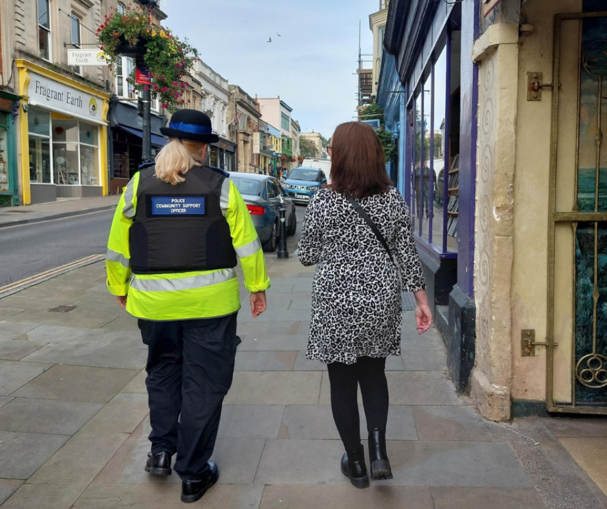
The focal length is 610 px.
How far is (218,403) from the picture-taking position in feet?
10.0

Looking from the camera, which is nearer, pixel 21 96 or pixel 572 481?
pixel 572 481

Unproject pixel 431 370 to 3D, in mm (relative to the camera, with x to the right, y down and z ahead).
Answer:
(1010, 910, 4805)

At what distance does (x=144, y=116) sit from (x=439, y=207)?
437 centimetres

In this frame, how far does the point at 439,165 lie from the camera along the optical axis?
259 inches

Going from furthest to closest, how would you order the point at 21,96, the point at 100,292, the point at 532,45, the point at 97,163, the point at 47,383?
the point at 97,163, the point at 21,96, the point at 100,292, the point at 47,383, the point at 532,45

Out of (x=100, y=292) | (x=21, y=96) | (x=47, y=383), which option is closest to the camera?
(x=47, y=383)

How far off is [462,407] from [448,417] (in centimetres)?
19

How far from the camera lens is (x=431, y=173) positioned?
711 cm

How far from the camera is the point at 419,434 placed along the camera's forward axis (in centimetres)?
367

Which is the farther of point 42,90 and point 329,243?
point 42,90

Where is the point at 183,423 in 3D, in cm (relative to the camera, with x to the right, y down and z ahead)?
(-60, 84, 304)

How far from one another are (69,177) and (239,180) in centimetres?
1473

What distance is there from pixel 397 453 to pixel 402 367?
1.51 metres

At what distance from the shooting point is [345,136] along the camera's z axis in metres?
2.90

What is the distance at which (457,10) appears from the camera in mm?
5375

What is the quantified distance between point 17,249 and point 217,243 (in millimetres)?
9478

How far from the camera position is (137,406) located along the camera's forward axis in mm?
4242

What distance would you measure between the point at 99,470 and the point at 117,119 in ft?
85.4

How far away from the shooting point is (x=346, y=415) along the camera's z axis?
3039 mm

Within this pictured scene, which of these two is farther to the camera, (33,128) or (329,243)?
(33,128)

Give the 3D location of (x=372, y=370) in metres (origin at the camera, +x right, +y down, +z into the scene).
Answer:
(0.34, 0.58, 3.04)

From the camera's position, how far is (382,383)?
3066 mm
